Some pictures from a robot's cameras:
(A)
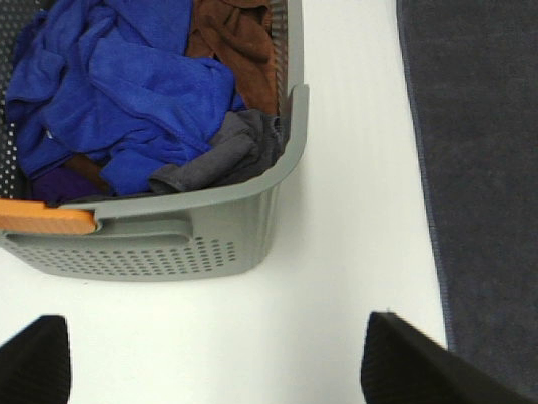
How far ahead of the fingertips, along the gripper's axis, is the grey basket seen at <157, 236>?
0.196m
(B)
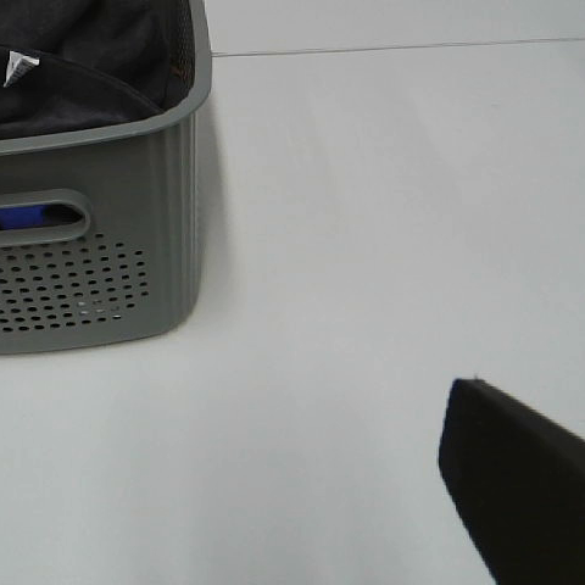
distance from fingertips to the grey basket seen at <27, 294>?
0.269m
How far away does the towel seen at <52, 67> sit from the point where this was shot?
0.468m
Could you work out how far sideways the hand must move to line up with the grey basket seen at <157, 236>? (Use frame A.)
left 0.035m
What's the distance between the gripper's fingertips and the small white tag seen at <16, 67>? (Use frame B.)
0.397m
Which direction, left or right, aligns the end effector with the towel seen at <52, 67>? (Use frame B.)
left
